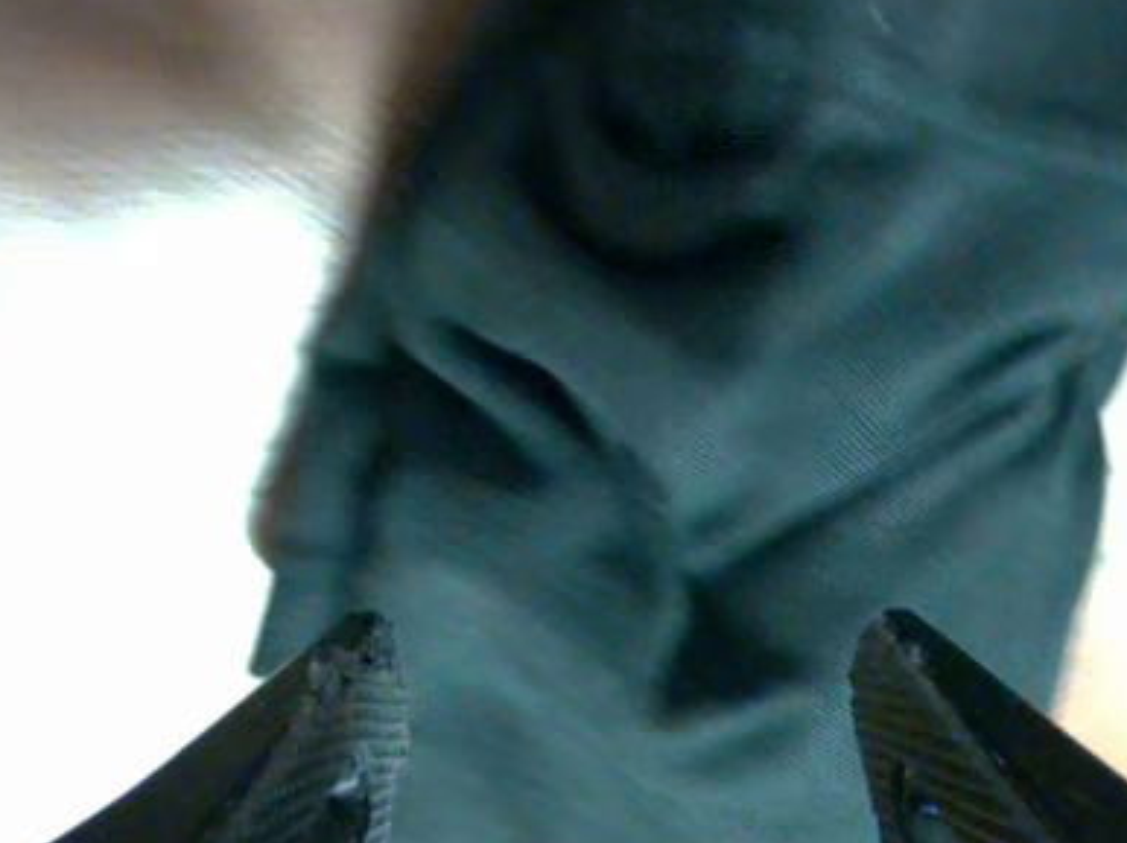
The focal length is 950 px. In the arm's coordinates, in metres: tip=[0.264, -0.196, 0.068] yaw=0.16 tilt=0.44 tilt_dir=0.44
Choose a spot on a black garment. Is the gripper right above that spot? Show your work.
Black garment: at (763, 269)
Spot straight below the gripper: (477, 435)
Error right in the picture ≈ 0.042 m
Error up in the picture ≈ 0.025 m
Picture right, in the arm's axes = (cos(yaw), sin(yaw)) = (cos(0.16), sin(0.16)) = (0.987, 0.159)
Picture up, in the arm's axes = (-sin(yaw), cos(yaw)) = (-0.159, 0.987)
Move = error right × picture right + error up × picture up = 0.042 × (0.987, 0.159) + 0.025 × (-0.159, 0.987) = (0.037, 0.031) m
Target = tip + move = (0.264, -0.196) + (0.037, 0.031) = (0.301, -0.165) m
Distance to move = √(0.037² + 0.031²) = 0.048 m
Lined up (within 0.02 m)? 0.048 ≥ 0.02, so no
